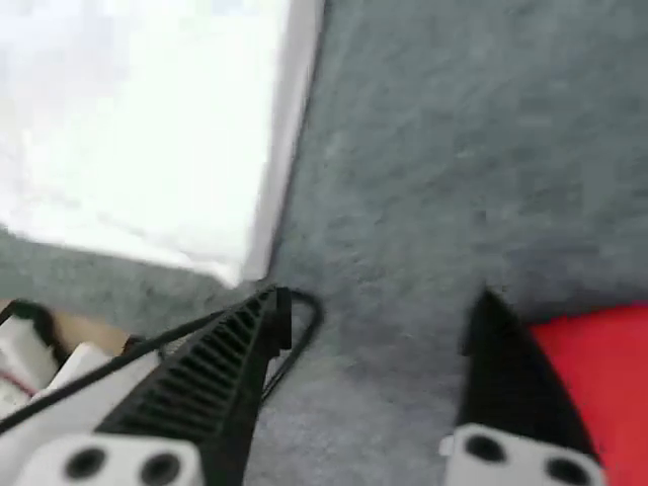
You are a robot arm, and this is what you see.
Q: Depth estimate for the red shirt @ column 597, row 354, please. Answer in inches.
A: 6.7
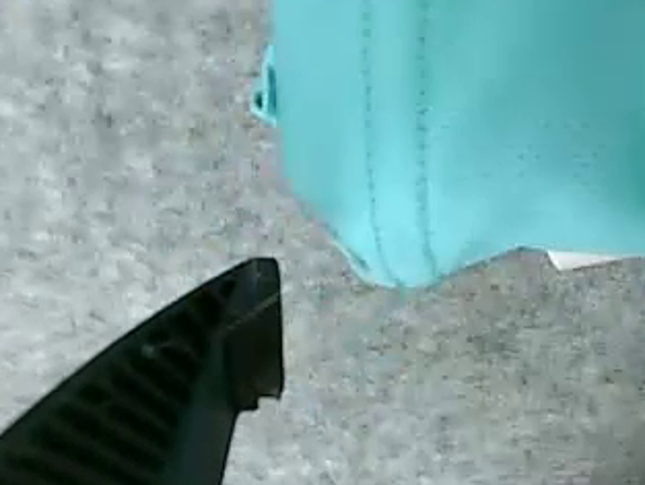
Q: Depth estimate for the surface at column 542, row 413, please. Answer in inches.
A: 8.7
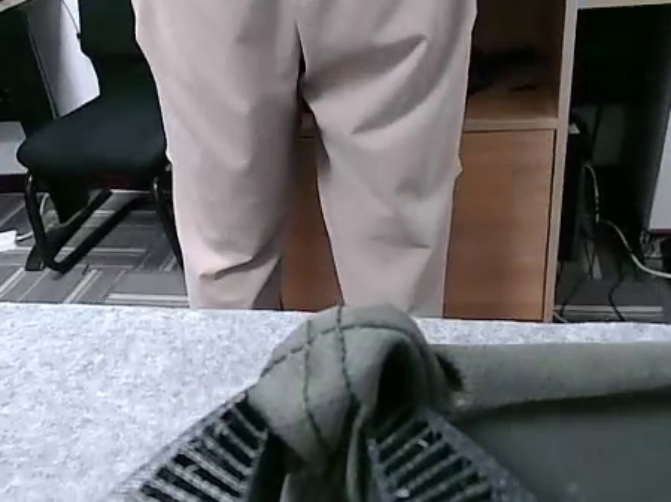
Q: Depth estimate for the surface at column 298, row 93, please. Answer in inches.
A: 27.4
